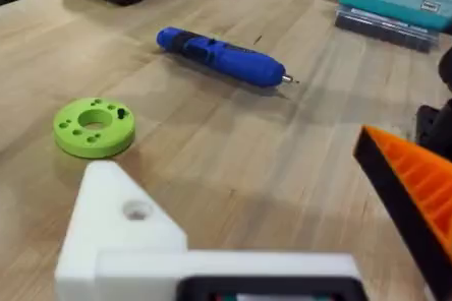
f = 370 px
1. Judging by the image, how wide do you think the screwdriver at (239, 62) is? Tell me briefly.
Somewhere near 4.3 cm.
2. Measure longest side of the screwdriver at (239, 62). Tell me briefly.
Estimated 21.8 cm.
